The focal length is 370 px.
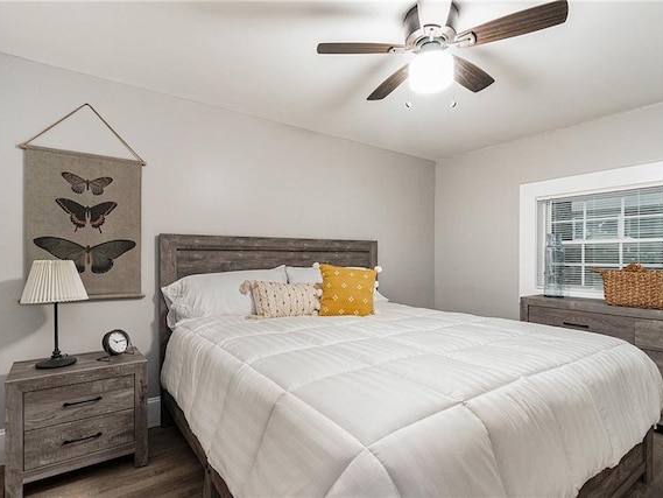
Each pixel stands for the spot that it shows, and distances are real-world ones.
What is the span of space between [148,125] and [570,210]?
380 centimetres

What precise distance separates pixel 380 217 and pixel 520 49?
2152 mm

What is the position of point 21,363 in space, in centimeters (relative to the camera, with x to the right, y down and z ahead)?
(-171, 63, 199)

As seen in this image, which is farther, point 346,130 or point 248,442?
point 346,130

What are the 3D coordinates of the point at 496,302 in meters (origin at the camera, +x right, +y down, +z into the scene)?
(1.77, 0.58, 4.00)

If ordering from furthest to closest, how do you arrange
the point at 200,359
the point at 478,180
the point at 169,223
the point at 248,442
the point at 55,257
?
the point at 478,180 > the point at 169,223 > the point at 55,257 > the point at 200,359 > the point at 248,442

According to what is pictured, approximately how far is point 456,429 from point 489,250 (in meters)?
3.38

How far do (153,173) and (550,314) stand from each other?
340 centimetres

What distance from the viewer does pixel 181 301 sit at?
251 centimetres

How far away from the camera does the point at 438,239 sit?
4573mm

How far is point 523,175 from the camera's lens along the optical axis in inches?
147

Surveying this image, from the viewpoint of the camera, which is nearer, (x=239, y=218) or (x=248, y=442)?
(x=248, y=442)

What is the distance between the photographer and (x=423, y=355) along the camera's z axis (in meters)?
1.58

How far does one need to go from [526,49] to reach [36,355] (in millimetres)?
3423

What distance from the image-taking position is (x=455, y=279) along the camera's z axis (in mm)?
4377

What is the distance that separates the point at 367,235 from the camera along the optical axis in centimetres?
396

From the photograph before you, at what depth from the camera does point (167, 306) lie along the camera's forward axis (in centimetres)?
263

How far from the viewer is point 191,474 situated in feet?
6.51

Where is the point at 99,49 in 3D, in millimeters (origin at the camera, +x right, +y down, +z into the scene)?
(-1355, -1163, 2115)

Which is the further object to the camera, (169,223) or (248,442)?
(169,223)

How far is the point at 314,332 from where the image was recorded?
6.61ft

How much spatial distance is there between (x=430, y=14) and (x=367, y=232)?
8.07 feet

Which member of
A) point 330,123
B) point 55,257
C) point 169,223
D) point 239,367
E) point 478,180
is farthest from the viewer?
point 478,180
